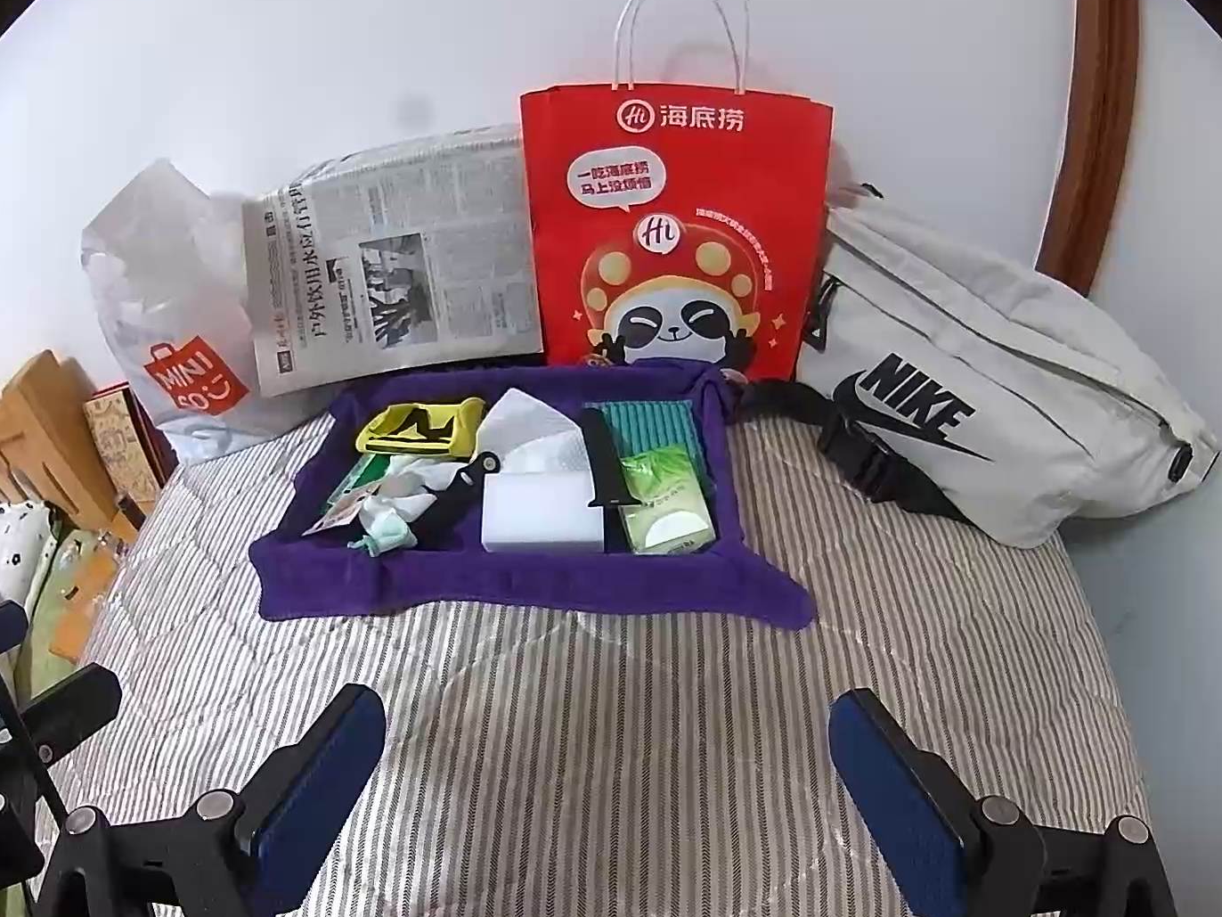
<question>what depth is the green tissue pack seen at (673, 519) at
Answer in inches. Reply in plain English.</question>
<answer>The green tissue pack seen at (673, 519) appears at a camera distance of 14.1 in.</answer>
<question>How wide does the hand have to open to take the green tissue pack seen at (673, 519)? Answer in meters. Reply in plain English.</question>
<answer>A grasp on the green tissue pack seen at (673, 519) requires a jaw opening of about 0.055 m.</answer>
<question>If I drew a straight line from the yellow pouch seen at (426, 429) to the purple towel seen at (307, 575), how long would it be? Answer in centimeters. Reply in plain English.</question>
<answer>The distance from the yellow pouch seen at (426, 429) to the purple towel seen at (307, 575) is 15.1 cm.</answer>
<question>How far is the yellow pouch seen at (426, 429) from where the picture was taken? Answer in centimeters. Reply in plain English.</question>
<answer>The z-distance from the camera to the yellow pouch seen at (426, 429) is 42.2 cm.</answer>
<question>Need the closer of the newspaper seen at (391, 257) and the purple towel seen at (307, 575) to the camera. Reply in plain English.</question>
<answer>Of the newspaper seen at (391, 257) and the purple towel seen at (307, 575), the camera is closer to the purple towel.</answer>
